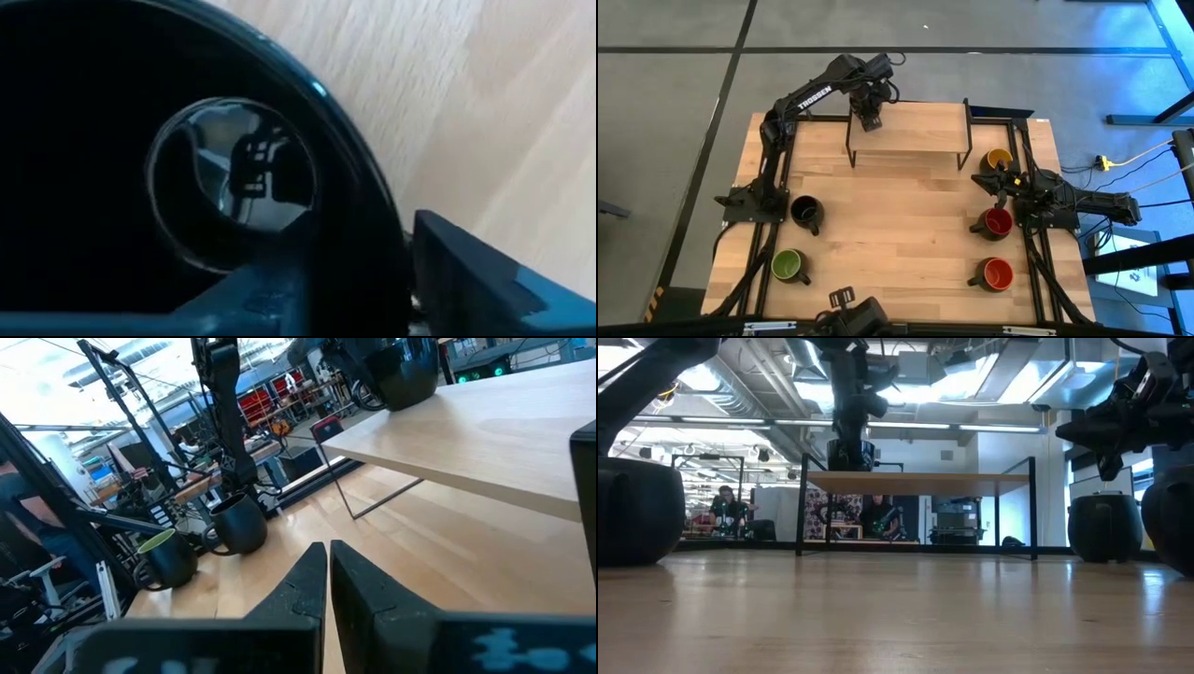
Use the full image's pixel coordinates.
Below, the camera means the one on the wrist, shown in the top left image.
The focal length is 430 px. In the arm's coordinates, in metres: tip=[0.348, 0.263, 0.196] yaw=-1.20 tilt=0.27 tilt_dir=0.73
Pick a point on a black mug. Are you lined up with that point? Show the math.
Black mug: pixel (57, 173)
Where the gripper would land: (367, 189)
Offset right in the image ≈ -0.099 m
Offset up in the image ≈ 0.010 m
Image right, in the arm's axes = (cos(yaw), sin(yaw)) = (cos(-1.20), sin(-1.20)) = (0.362, -0.932)
Image up, in the arm's axes = (-sin(yaw), cos(yaw)) = (0.932, 0.362)
Move = offset right · image right + offset up · image up = -0.099 · (0.362, -0.932) + 0.010 · (0.932, 0.362) = (-0.027, 0.096) m
Target = tip + move = (0.348, 0.263) + (-0.027, 0.096) = (0.321, 0.359) m
Length of the move = √((-0.027)² + 0.096²) = 0.100 m
Lined up (within 0.02 m)? 0.100 ≥ 0.02, so no
